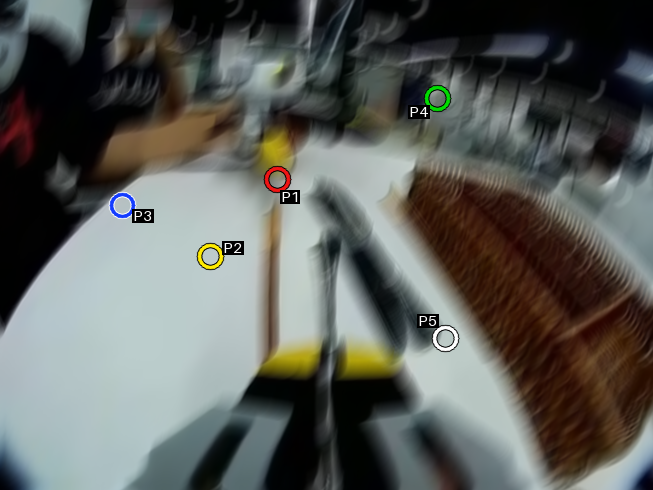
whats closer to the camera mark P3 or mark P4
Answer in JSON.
{"answer": "mark P3"}

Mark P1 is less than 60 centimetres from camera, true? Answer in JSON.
{"answer": true}

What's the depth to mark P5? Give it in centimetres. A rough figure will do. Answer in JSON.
{"answer_cm": 15}

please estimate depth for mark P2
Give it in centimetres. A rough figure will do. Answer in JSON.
{"answer_cm": 18}

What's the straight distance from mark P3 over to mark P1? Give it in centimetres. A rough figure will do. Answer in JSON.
{"answer_cm": 21}

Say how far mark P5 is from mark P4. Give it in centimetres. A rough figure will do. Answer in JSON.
{"answer_cm": 584}

